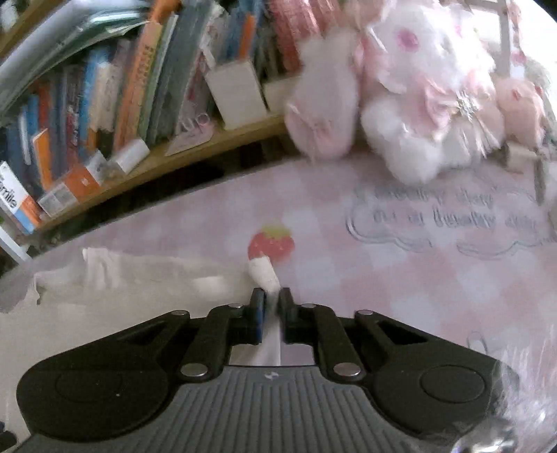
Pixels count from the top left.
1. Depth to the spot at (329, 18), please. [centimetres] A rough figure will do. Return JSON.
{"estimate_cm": 21}
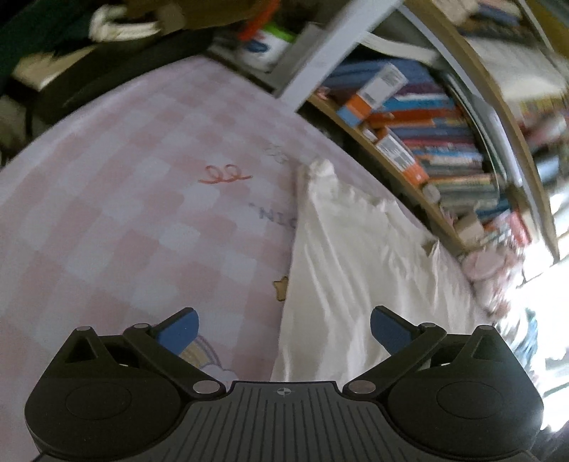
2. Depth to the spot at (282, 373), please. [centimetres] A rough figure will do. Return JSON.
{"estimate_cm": 16}
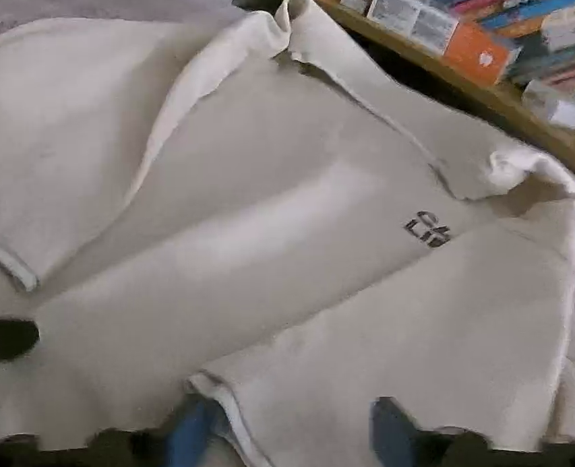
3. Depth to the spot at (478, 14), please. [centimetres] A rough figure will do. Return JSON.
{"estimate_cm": 45}
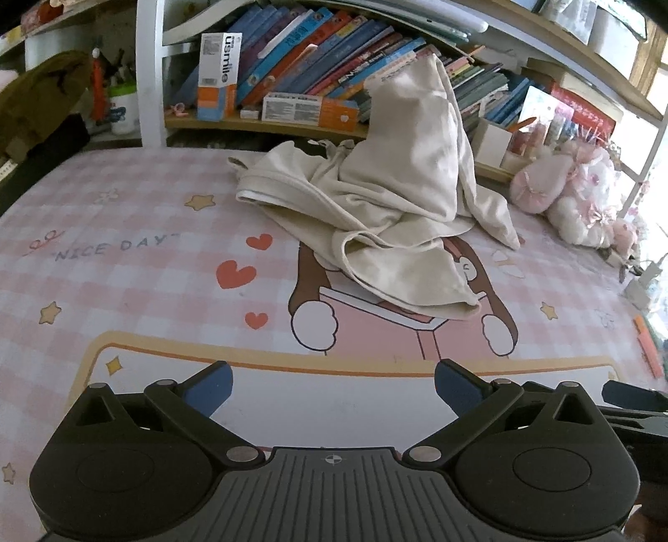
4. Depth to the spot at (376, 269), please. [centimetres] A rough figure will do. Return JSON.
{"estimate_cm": 26}
